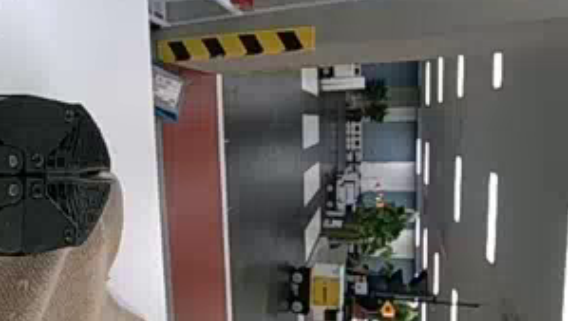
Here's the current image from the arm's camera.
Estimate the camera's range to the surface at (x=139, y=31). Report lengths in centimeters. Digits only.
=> 44.3
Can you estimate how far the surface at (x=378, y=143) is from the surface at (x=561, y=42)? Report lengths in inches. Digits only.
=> 405.2
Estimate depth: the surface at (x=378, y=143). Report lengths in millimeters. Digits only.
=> 12375
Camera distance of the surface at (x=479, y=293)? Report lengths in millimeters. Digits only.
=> 6593
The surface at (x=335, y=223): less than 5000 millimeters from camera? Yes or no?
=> no
